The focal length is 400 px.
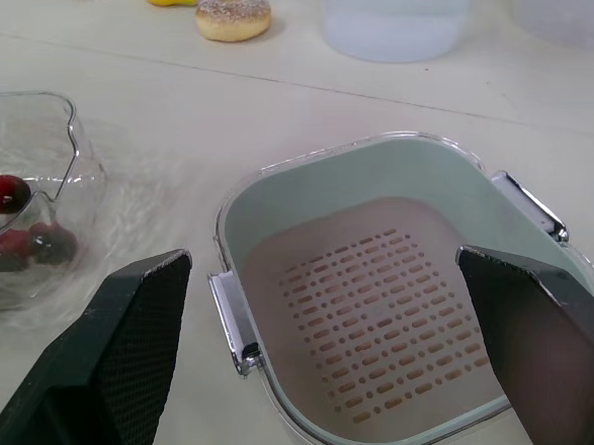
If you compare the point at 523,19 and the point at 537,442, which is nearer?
the point at 537,442

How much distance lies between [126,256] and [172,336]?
213mm

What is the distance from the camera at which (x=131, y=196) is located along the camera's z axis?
0.313 metres

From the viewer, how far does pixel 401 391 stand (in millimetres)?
201

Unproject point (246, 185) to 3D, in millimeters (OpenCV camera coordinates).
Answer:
(-26, -19, 204)

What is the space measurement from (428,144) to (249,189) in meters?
0.105

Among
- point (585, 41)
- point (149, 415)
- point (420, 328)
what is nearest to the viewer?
point (149, 415)

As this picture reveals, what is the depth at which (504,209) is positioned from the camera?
20.6 centimetres

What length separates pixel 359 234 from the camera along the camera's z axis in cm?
25.7

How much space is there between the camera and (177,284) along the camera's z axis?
0.091m

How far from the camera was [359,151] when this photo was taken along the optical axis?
223mm

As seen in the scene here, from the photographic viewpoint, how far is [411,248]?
25.0 cm

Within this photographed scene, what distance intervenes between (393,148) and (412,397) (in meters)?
0.134

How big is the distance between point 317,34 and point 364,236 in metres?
0.320

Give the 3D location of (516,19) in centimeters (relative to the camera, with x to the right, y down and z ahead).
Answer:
(25.2, -23.3, 46.0)

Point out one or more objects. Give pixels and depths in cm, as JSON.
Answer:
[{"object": "beige perforated colander", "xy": [391, 319], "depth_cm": 22.7}, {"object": "metal side handles", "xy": [231, 330], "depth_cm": 15.0}, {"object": "pale green basin", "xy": [268, 203], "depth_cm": 22.4}]

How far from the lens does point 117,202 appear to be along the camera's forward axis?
12.18 inches

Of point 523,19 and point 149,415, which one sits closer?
point 149,415
